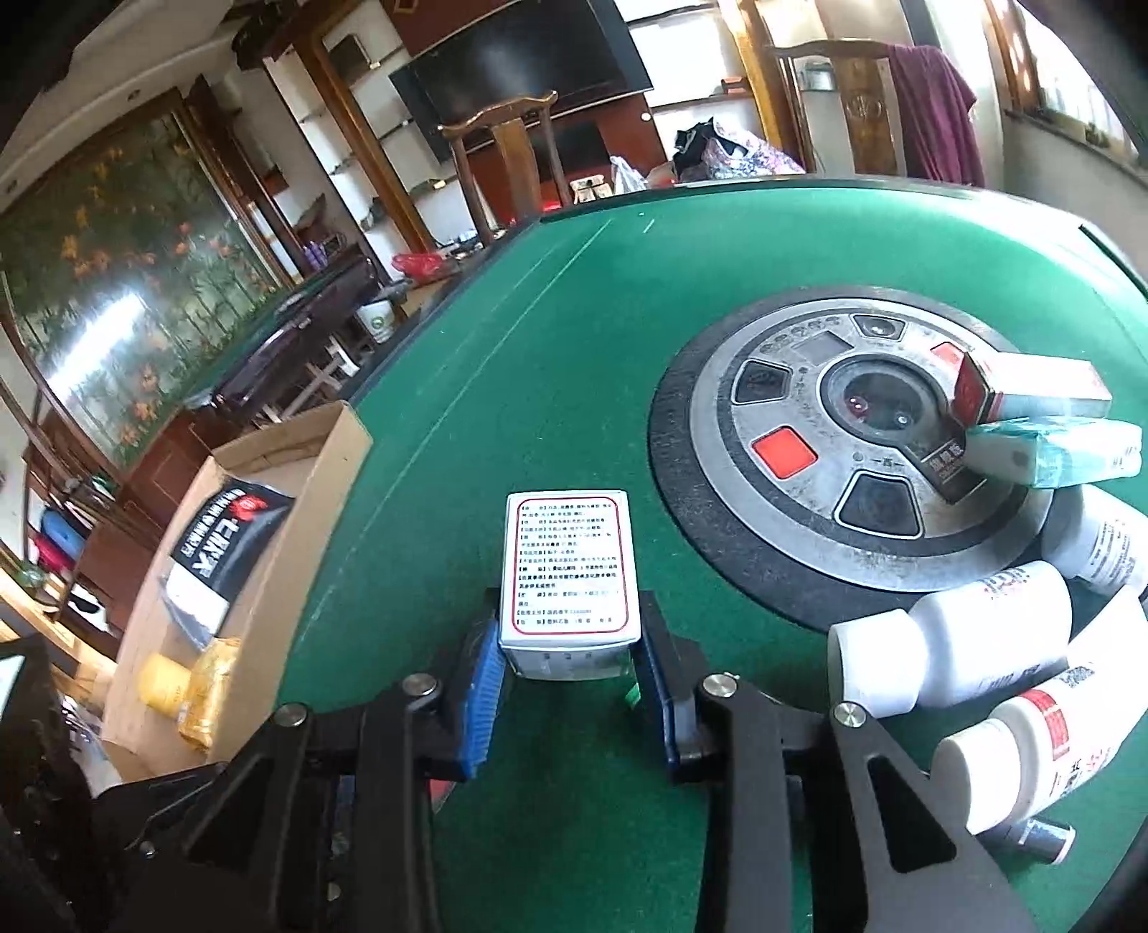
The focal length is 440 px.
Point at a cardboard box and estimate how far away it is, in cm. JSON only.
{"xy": [572, 623], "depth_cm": 10.1}
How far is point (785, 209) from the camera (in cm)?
34.5
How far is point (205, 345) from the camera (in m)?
2.042
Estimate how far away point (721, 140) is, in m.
1.196
